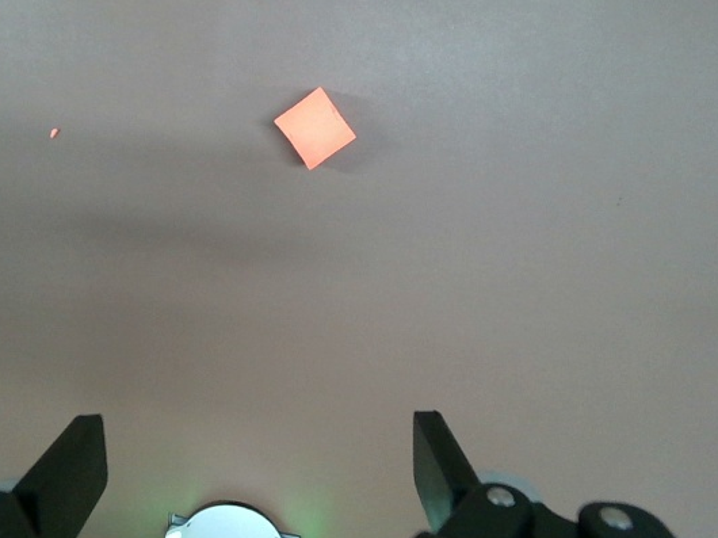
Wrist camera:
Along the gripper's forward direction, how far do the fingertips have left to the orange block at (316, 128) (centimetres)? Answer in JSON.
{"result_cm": 41.0}

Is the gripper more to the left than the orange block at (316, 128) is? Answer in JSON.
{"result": true}

